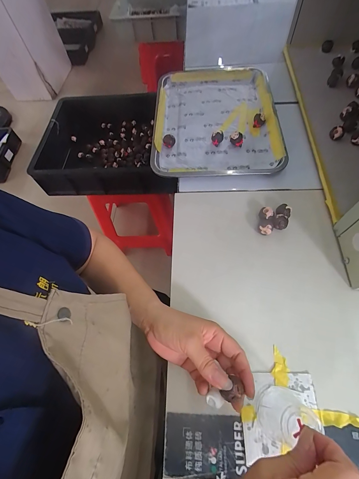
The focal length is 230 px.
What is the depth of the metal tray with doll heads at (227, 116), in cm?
52.8
